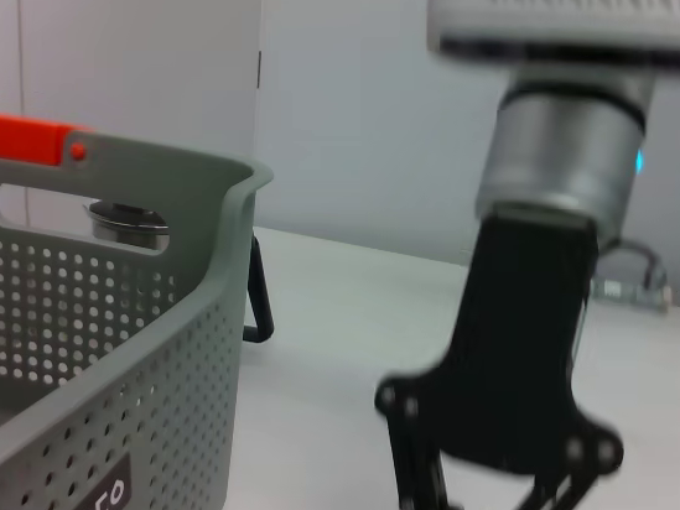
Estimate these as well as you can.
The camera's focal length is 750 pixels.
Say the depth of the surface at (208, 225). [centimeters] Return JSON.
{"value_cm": 40.4}
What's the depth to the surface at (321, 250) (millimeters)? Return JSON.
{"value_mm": 861}
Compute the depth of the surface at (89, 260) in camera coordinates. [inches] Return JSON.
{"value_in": 17.1}
